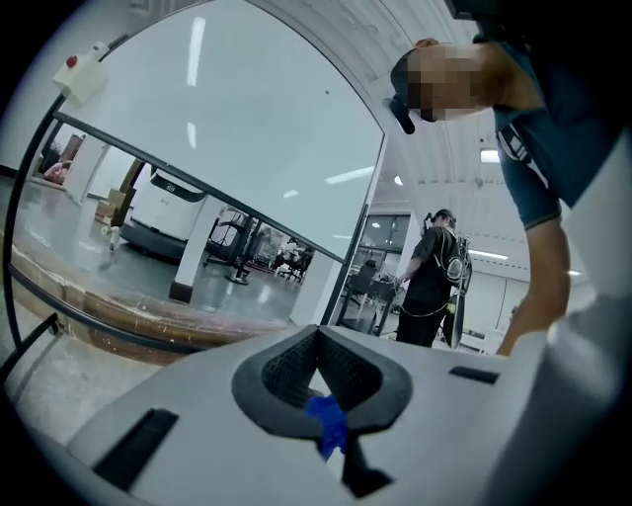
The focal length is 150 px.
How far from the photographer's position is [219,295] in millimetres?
1013

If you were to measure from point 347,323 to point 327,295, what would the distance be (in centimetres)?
57.9

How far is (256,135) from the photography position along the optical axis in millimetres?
339

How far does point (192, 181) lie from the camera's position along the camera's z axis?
0.889ft

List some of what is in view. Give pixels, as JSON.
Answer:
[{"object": "small blue scrap", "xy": [328, 422]}]

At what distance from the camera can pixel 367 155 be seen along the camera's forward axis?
2.184 feet

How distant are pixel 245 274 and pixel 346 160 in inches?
71.95

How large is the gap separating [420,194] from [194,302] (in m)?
3.198

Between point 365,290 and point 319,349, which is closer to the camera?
point 319,349

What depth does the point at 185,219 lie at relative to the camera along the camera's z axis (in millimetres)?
1088

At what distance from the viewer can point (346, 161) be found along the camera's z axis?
57.7cm

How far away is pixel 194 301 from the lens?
0.727 metres

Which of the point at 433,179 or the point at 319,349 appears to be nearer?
the point at 319,349

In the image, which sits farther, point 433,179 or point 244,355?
point 433,179

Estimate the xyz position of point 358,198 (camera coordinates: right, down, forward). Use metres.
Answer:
(0.203, -0.261, 0.672)

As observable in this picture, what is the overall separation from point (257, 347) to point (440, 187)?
2.887 metres

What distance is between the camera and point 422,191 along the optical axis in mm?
2099

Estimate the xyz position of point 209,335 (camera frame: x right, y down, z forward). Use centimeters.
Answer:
(-51.8, 40.4, 58.1)
